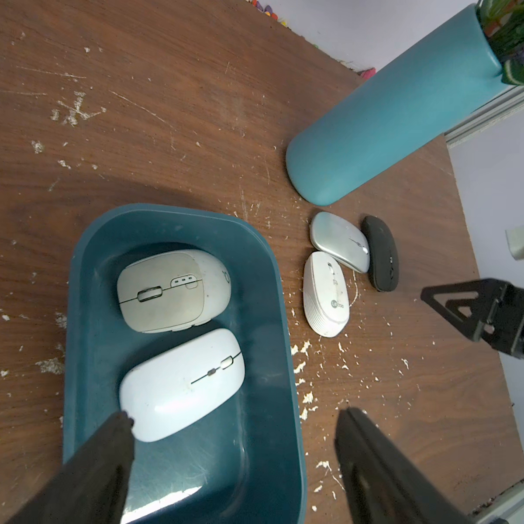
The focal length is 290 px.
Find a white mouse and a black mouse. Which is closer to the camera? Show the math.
White mouse: pixel (187, 380), depth ~ 22.8 cm
Black mouse: pixel (376, 232), depth ~ 43.2 cm
Compare the depths: 22.8 < 43.2
Answer: white mouse
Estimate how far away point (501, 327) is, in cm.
30.3
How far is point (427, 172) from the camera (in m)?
0.623
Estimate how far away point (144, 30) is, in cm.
32.7
